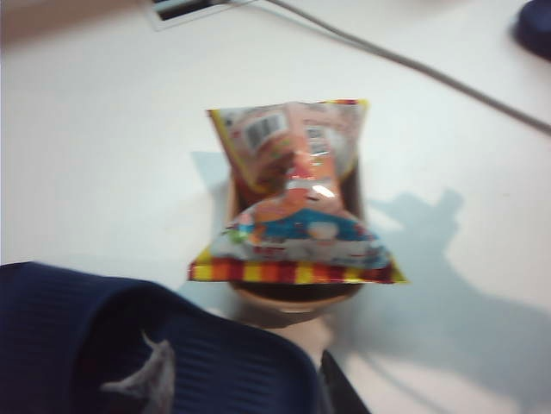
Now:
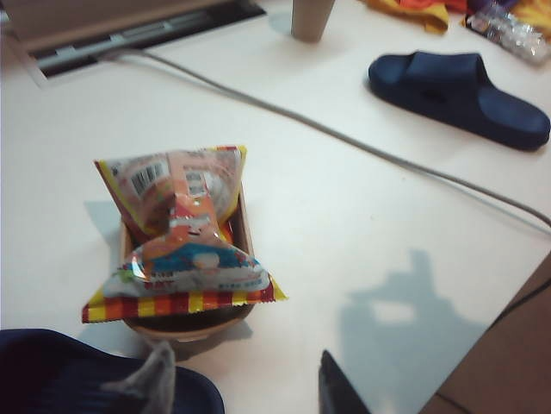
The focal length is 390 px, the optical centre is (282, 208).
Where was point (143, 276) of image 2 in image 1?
[253, 239]
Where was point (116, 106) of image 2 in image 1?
[227, 51]
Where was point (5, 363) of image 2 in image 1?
[113, 307]
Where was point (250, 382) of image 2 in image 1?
[352, 364]
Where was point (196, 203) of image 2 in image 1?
[316, 164]
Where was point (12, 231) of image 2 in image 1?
[125, 175]
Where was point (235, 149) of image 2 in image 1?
[358, 104]
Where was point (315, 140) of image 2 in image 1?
[443, 97]
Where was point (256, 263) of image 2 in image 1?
[377, 238]
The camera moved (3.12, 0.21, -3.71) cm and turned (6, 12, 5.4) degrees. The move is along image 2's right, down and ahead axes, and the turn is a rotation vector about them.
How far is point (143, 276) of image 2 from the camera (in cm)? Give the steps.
Same point in image 1: (253, 239)
Lens distortion: small
With the camera's turn undone = (253, 239) rotated by (-6, -12, -5.4) degrees = (173, 289)
Parallax in x = 173 - 143 = 30 px
Pixels from centre = 173 - 282 = -109 px
Depth = (focal length · move right - pixels from centre · move ahead) / parallax = (390 · 3.12 - (-109) · (-3.71)) / 30 = (1216.8 - 404.39) / 30 = 812.41 / 30 = 27.1 cm
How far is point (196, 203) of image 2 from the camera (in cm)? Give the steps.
Same point in image 1: (316, 164)
Lens distortion: small
With the camera's turn undone = (316, 164) rotated by (-6, -12, -5.4) degrees = (232, 206)
Parallax in x = 232 - 196 = 36 px
Pixels from centre = 232 - 282 = -50 px
Depth = (focal length · move right - pixels from centre · move ahead) / parallax = (390 · 3.12 - (-50) · (-3.71)) / 36 = (1216.8 - 185.5) / 36 = 1031.3 / 36 = 28.6 cm
